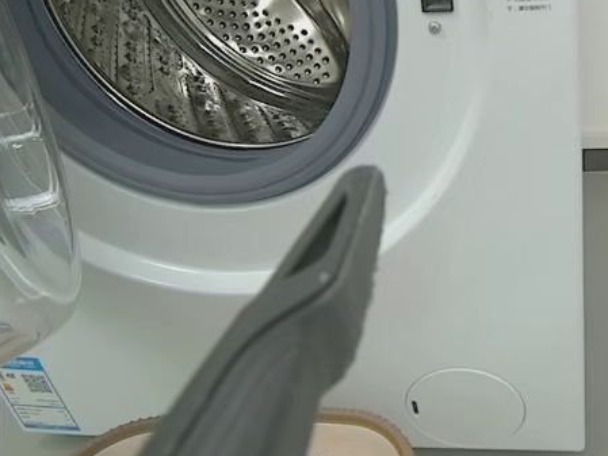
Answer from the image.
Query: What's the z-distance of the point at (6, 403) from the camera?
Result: Approx. 94.4 centimeters
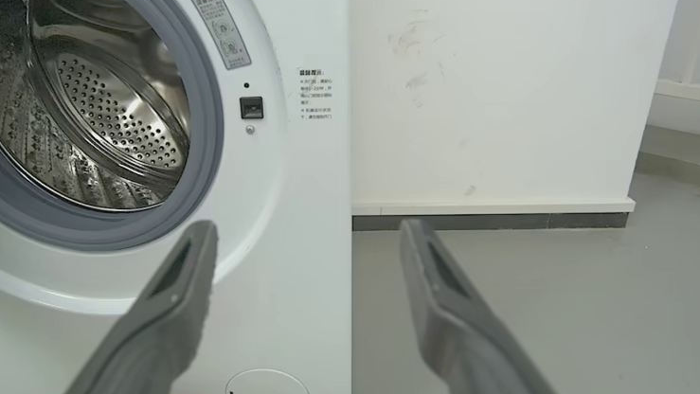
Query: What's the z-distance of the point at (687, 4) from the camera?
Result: Approx. 140.9 centimeters
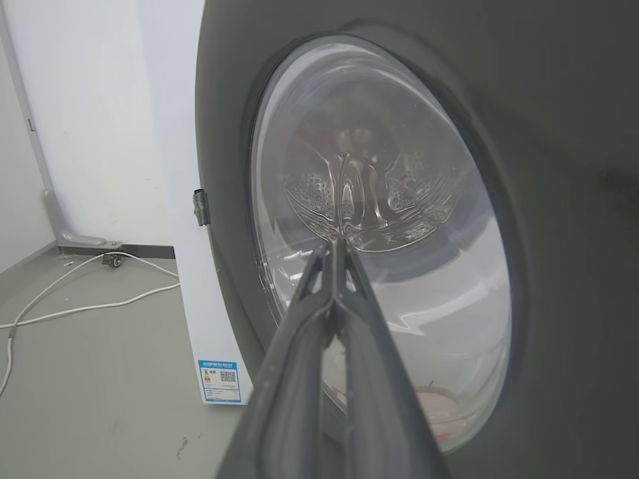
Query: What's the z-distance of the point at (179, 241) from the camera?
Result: Approx. 49.8 centimeters
